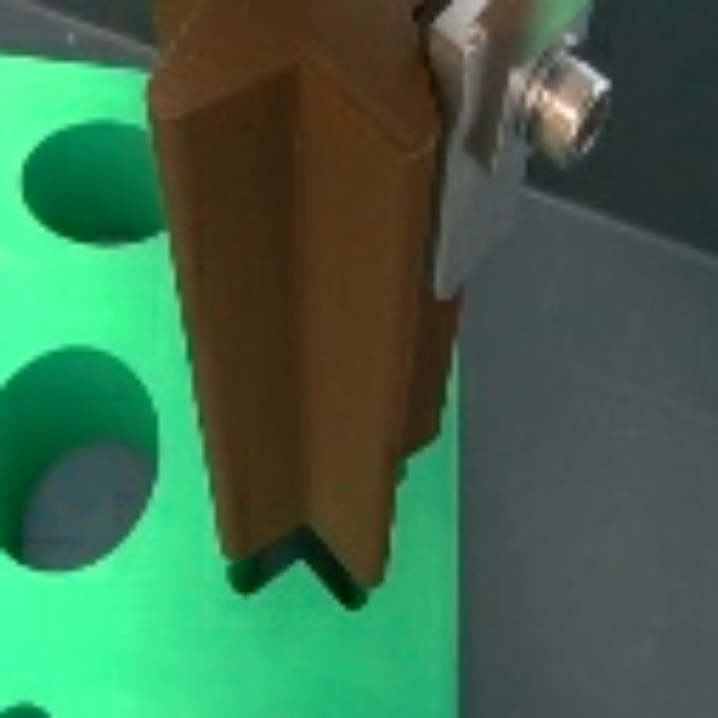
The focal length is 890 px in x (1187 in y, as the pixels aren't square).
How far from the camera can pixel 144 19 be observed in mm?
372

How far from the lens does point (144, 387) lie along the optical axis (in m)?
0.261

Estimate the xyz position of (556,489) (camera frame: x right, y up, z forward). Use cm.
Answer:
(6.9, -3.4, 31.4)

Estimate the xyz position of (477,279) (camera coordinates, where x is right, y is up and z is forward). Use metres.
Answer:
(0.046, 0.023, 0.343)

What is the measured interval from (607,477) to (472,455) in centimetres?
4.8

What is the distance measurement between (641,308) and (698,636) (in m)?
0.095

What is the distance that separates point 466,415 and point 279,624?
110 mm

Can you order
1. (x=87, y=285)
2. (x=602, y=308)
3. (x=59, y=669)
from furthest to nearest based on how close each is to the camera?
(x=602, y=308) → (x=87, y=285) → (x=59, y=669)

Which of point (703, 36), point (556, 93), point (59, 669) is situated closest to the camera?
point (556, 93)

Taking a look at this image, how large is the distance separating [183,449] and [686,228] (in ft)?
0.701

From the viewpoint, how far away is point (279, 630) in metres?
0.237

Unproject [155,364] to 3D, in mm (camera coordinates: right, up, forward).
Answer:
(-61, -1, 262)

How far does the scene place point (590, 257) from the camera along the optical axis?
1.153 ft

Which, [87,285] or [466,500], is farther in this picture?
[466,500]

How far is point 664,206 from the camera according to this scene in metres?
0.350

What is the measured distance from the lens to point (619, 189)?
351 mm

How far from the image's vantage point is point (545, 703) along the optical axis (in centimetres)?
28.7

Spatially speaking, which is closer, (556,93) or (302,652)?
(556,93)

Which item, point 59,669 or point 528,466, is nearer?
point 59,669

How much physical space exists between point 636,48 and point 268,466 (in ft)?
0.706

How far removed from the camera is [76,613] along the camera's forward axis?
0.768 feet

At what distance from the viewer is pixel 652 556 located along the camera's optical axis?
0.308 m

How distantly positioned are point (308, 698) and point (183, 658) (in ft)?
0.110
